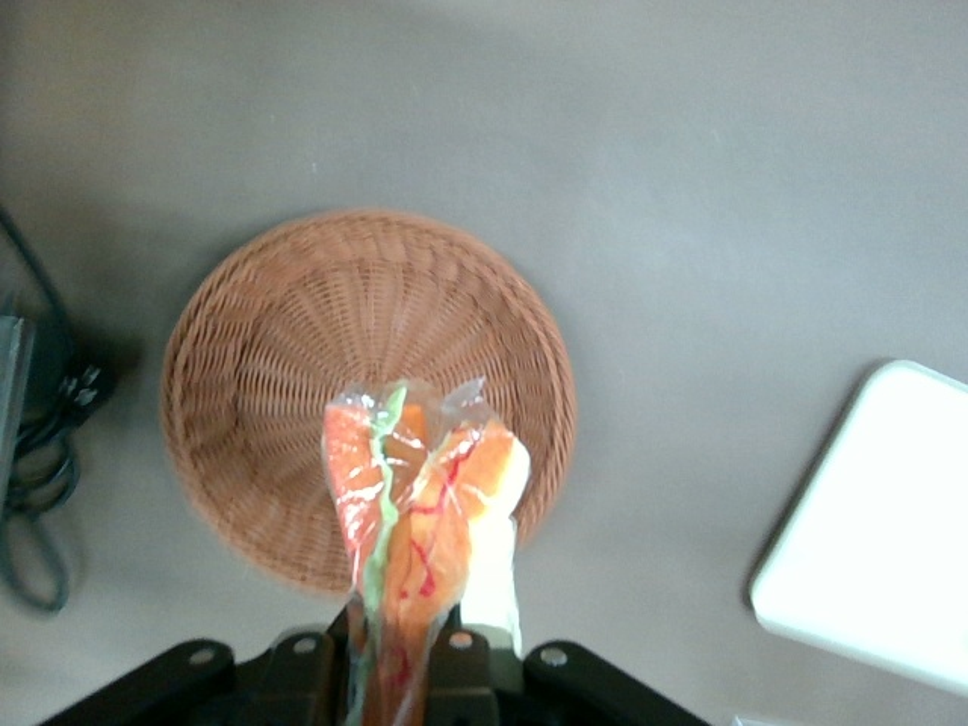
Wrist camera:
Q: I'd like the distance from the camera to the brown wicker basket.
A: 42.9 cm
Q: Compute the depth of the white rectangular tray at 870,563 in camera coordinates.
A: 53.9 cm
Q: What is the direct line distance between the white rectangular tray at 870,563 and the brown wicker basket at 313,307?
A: 54.2 cm
